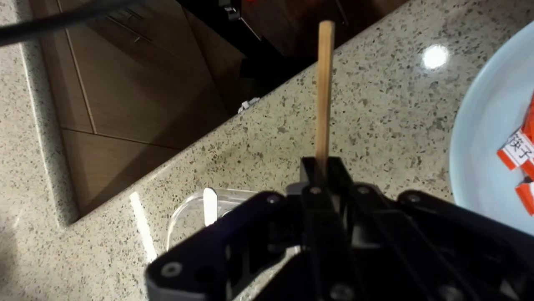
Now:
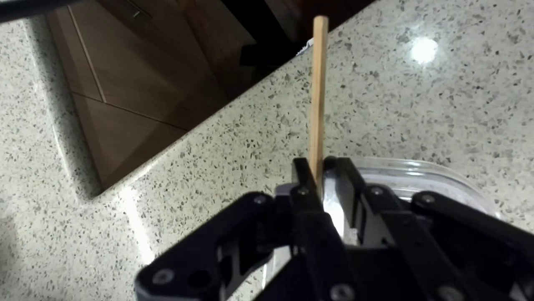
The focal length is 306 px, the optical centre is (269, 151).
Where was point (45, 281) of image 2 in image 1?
[34, 285]
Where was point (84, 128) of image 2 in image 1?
[71, 163]
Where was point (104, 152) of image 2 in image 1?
[88, 181]
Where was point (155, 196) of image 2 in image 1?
[110, 230]
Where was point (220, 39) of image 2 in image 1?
[224, 51]
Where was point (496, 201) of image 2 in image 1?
hidden
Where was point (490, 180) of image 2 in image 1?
hidden
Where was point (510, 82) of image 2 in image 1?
hidden
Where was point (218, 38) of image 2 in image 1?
[222, 49]
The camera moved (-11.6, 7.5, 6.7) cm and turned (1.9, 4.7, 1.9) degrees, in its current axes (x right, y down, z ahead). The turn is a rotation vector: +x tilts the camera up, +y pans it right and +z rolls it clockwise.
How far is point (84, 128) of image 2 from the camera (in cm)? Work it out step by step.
In image 1: (71, 163)
Lens distortion: small
Without the rotation = (71, 163) rotated by (-1.9, -4.7, -1.9) degrees = (34, 182)
Disparity in y = 182 - 128 = 54 px
Pixels from centre = 182 - 151 = 31 px
Depth = (focal length · move down - pixels from centre · move ahead) / disparity = (306 · 7.5 - 31 · 6.7) / 54 = (2295 - 207.7) / 54 = 2087.3 / 54 = 38.7 cm
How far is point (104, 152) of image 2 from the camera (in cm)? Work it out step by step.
In image 1: (88, 181)
Lens distortion: small
Without the rotation = (88, 181) rotated by (-1.9, -4.7, -1.9) degrees = (53, 200)
Disparity in x = 53 - 104 = -51 px
Pixels from centre = 53 - 269 = -216 px
Depth = (focal length · move right - pixels from centre · move ahead) / disparity = (306 · (-11.6) - (-216) · 6.7) / (-51) = (-3549.6 - (-1447.2)) / (-51) = -2102.4 / (-51) = 41.2 cm
